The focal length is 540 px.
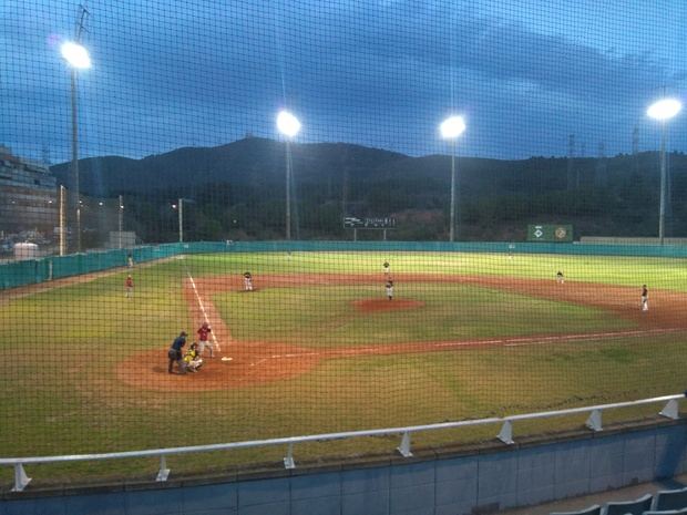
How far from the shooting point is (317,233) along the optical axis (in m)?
55.0

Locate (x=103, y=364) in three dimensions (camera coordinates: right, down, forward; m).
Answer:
(-4.71, 2.11, 10.59)

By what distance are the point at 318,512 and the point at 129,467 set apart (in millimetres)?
2617

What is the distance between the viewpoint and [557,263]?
38375mm

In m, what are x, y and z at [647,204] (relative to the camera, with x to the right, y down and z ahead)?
(24.13, -4.22, 42.78)

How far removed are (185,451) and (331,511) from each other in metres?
1.34

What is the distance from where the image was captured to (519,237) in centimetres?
4534

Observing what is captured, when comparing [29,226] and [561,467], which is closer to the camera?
[561,467]

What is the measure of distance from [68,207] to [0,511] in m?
23.6

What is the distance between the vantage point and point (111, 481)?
163 inches

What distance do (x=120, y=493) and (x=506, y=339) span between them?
10345mm

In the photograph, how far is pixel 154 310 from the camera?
58.4 ft

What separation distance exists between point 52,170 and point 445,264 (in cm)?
2528

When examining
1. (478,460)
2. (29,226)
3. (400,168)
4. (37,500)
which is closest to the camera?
(37,500)

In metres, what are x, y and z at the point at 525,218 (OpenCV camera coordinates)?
(15.42, -3.28, 45.62)

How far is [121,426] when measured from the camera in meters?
7.12

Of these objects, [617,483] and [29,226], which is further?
[29,226]

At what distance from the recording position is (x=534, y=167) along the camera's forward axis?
18.0 m

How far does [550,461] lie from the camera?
16.8 feet

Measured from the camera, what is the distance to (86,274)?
2889 cm

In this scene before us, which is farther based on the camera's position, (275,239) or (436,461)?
(275,239)

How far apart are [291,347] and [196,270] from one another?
22662 mm

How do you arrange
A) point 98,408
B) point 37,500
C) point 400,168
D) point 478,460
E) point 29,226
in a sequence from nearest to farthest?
point 37,500 → point 478,460 → point 98,408 → point 29,226 → point 400,168
